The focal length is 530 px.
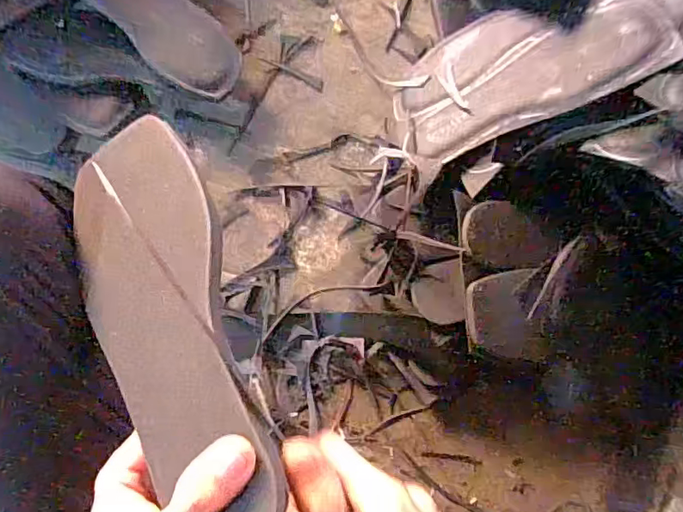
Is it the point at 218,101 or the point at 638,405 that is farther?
the point at 218,101

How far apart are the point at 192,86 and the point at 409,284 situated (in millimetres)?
362

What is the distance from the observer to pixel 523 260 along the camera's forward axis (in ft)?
1.930

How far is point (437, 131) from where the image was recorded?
0.620 metres

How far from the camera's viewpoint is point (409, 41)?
713mm

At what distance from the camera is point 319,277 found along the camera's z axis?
651 millimetres

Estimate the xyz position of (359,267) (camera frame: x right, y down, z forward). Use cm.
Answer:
(2.1, 1.8, 64.9)

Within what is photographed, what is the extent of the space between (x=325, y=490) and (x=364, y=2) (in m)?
0.646

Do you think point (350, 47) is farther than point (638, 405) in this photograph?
Yes

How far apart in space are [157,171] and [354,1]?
510 millimetres

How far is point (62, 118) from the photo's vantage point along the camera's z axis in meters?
0.699

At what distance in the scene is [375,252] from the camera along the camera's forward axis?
64.7 centimetres

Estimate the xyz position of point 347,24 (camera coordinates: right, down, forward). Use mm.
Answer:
(6, -285, 724)

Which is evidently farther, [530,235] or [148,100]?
[148,100]

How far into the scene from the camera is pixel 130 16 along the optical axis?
0.682 metres

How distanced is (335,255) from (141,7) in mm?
384

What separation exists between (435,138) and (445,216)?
0.091m

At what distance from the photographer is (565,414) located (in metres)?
0.621

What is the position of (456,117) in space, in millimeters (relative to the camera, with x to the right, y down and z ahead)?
(122, -145, 612)

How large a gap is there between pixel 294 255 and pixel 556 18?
36.6 centimetres

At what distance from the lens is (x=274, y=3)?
28.55 inches
